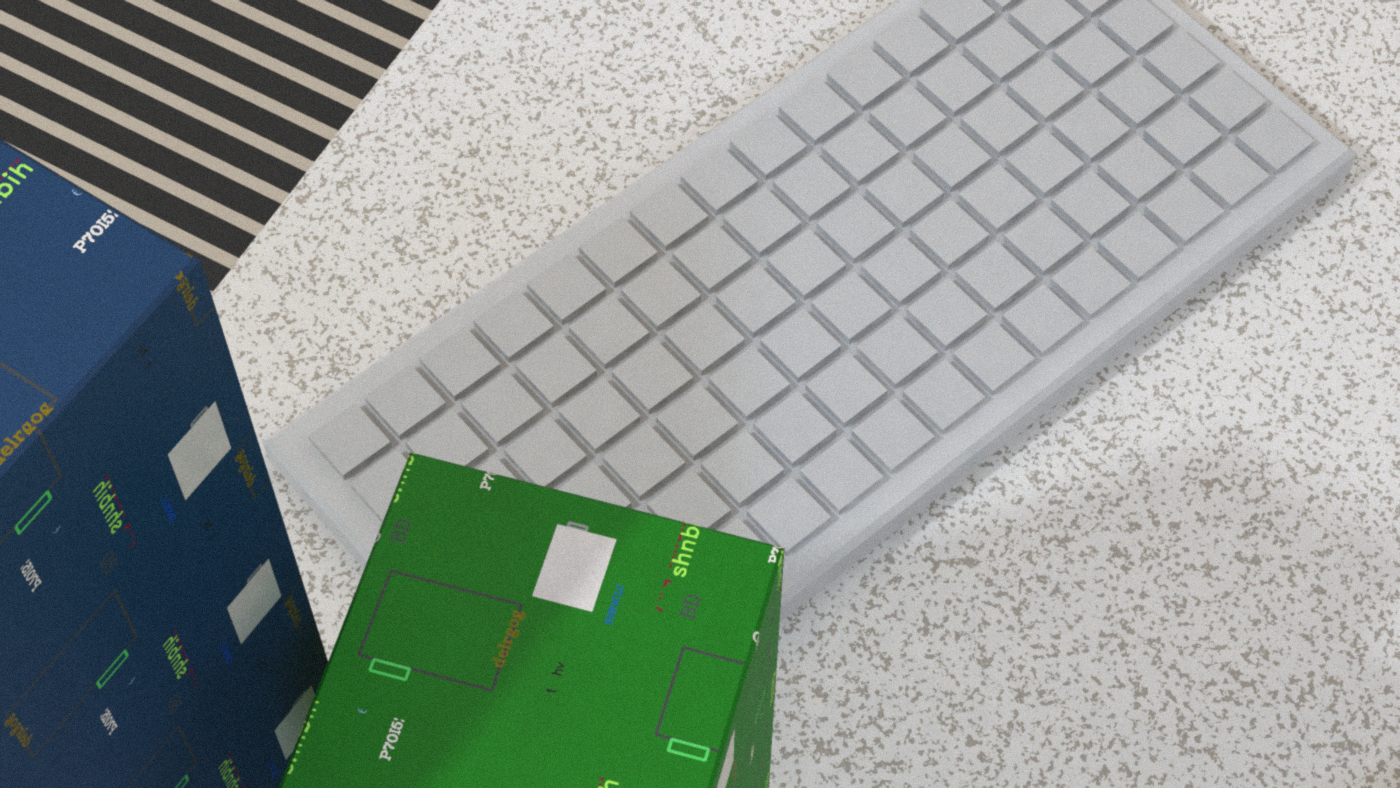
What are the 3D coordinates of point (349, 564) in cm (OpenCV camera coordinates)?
(-9.6, 4.6, 68.3)

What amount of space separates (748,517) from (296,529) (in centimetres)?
12.5

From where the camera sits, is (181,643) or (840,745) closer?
(181,643)

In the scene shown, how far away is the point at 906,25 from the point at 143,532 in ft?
1.305

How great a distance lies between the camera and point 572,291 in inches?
27.84

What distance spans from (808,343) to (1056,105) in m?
0.111

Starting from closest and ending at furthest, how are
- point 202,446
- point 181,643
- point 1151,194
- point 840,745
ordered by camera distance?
point 202,446 < point 181,643 < point 840,745 < point 1151,194

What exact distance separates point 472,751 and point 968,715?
0.822 ft

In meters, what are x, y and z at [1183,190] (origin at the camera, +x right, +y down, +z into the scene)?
(0.140, -0.059, 0.724)

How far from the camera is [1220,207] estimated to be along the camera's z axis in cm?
72.1

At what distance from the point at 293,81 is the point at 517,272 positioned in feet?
3.734

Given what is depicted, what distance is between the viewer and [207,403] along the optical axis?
0.409m

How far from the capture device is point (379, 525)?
674 mm

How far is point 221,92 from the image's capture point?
5.921 ft

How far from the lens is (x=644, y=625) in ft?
1.475

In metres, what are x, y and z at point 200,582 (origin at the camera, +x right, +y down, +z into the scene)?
(-0.088, 0.033, 0.441)

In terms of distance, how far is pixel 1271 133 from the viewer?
0.734m

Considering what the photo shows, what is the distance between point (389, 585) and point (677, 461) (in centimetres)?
23.3

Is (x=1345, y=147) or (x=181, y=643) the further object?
(x=1345, y=147)

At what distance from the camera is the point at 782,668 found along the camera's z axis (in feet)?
2.192

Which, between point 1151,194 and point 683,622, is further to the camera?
point 1151,194

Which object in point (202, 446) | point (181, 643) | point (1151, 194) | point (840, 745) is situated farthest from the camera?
point (1151, 194)

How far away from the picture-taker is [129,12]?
6.040 feet
